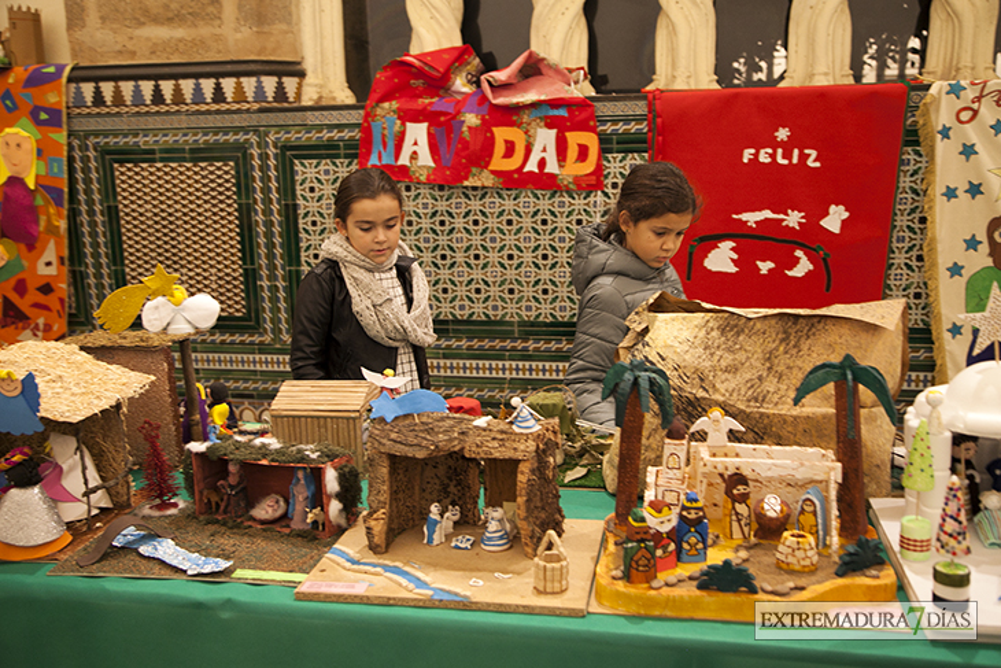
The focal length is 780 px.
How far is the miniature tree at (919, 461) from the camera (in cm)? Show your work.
Opposite edges: (918, 423), (918, 515)
Actual size ≈ 20.4 cm
Size in pixels = 515 - 423 = 92 px
Depth = focal length * actual size / size in pixels = 780 * 20.4 / 92 = 173.0 cm
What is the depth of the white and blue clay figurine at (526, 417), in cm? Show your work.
Opposite edges: (510, 400), (540, 428)
Actual size ≈ 9.5 cm
Size in pixels = sqrt((540 - 510)^2 + (428 - 400)^2) = 41 px
Depth = focal length * actual size / size in pixels = 780 * 9.5 / 41 = 180.7 cm
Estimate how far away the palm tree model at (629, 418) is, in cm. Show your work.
Opposite edges: (607, 370), (624, 526)
Actual size ≈ 35.8 cm
Size in pixels = sqrt((624 - 607)^2 + (526 - 370)^2) = 157 px
Depth = focal length * actual size / size in pixels = 780 * 35.8 / 157 = 177.9 cm
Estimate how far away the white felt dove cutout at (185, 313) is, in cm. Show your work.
Opposite edges: (141, 316), (220, 310)
Actual size ≈ 24.2 cm
Size in pixels = sqrt((220 - 141)^2 + (316 - 310)^2) = 79 px
Depth = focal length * actual size / size in pixels = 780 * 24.2 / 79 = 238.9 cm
